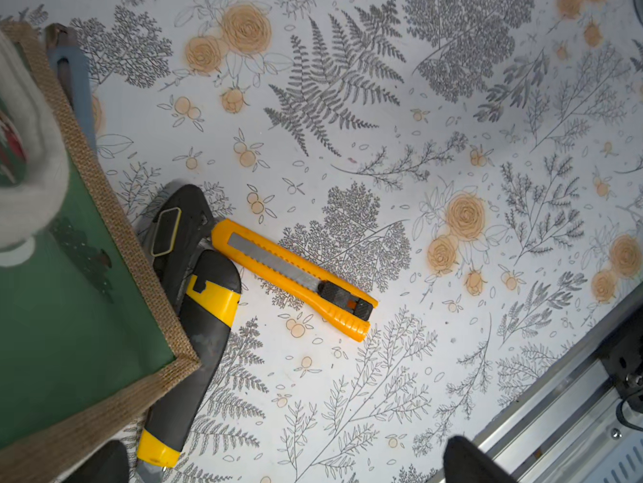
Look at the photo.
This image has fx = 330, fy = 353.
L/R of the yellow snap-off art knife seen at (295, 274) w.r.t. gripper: right
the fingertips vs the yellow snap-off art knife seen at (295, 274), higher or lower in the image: lower
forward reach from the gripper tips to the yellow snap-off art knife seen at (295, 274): 16.4 cm
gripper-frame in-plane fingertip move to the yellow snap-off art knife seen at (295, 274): right 1.1 cm, then down 3.3 cm
